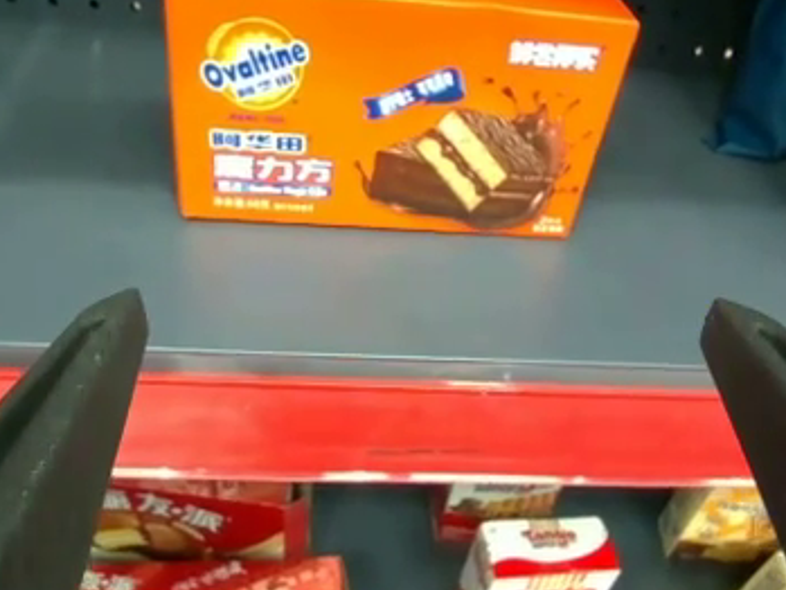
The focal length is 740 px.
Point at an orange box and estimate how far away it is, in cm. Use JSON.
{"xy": [393, 91], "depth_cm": 28.9}
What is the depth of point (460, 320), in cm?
29.2
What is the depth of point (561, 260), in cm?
32.9
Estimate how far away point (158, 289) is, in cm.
29.2
